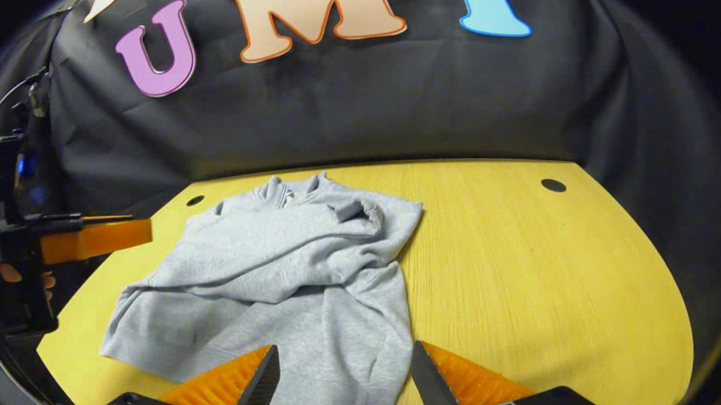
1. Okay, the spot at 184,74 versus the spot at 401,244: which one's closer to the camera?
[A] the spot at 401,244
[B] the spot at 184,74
A
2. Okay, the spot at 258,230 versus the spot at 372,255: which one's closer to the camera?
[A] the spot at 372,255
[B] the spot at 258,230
A
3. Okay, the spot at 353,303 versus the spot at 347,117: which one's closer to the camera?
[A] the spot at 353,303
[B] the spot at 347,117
A
